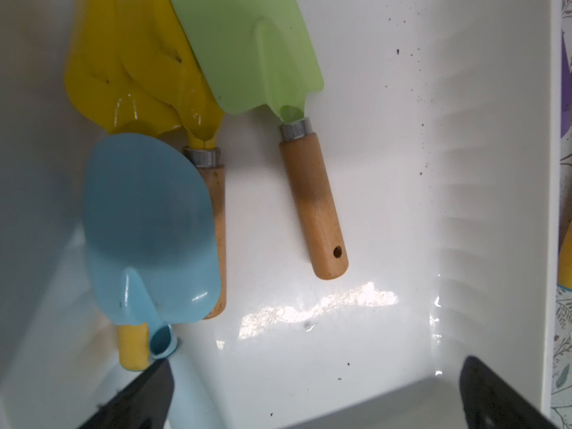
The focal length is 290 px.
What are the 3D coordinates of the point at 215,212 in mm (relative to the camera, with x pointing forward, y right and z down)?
(147, -33, -1)

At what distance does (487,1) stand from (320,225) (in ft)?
0.475

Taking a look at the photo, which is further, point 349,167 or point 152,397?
point 349,167

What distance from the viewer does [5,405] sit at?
112 millimetres

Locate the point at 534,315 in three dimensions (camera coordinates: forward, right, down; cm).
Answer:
(14.7, 13.7, 5.2)

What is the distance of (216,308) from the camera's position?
0.162 m

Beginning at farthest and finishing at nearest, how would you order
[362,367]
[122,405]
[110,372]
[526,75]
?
[362,367]
[110,372]
[526,75]
[122,405]

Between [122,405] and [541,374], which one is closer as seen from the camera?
[122,405]

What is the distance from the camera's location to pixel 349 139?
18.1 centimetres

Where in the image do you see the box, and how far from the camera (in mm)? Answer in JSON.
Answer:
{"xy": [393, 151], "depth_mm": 186}

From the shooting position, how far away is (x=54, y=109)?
0.492 ft

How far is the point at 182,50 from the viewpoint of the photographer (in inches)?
5.18

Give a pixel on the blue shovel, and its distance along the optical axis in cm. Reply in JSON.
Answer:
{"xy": [147, 228], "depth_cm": 13.9}

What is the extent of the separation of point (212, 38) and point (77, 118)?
8.2 centimetres

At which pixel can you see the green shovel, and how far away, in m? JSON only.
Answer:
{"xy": [251, 31], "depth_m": 0.139}

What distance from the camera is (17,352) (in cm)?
11.9

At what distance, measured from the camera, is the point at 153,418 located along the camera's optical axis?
0.090 m

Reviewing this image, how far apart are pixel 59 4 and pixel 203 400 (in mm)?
202

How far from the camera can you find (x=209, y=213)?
5.56 inches

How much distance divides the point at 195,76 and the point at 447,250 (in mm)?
185
